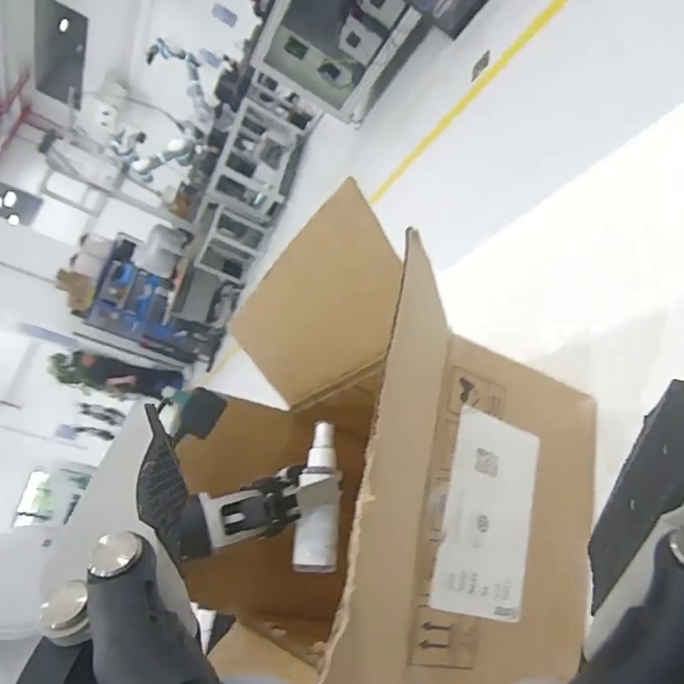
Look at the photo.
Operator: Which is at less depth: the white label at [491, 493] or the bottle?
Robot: The white label
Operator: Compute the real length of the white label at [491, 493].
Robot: 4.7 in
